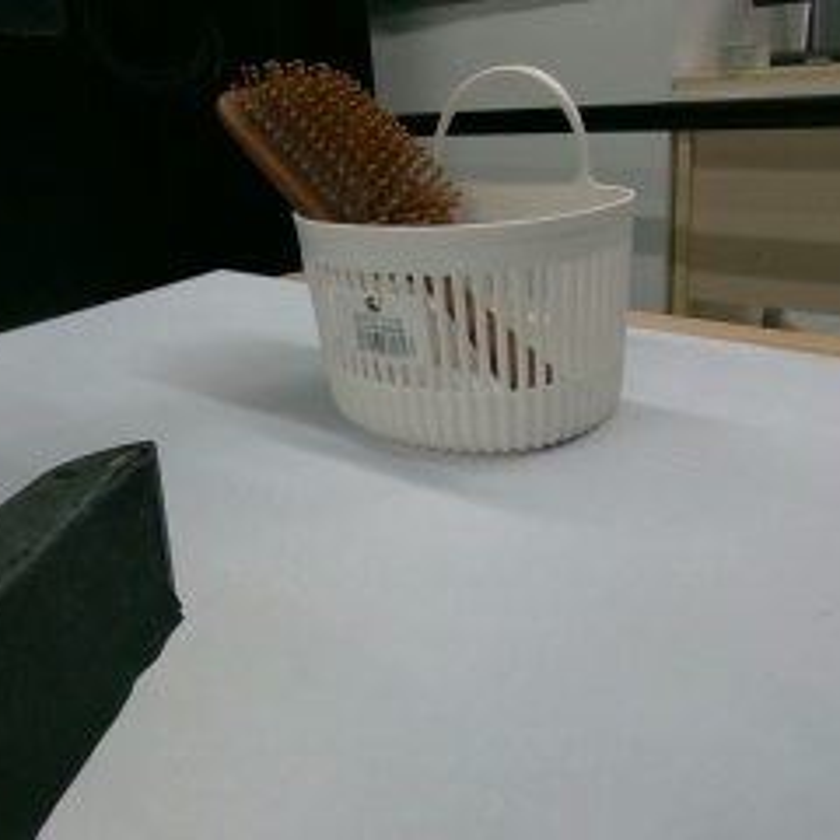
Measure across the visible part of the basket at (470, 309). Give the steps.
Actual size ≈ 14.3 cm
Opposite edges: (311, 300), (626, 235)
Size in pixels = √((626 - 311)² + (300 - 235)²) = 322 px
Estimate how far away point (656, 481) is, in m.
0.309
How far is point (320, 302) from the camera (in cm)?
34.8
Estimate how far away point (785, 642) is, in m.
0.220
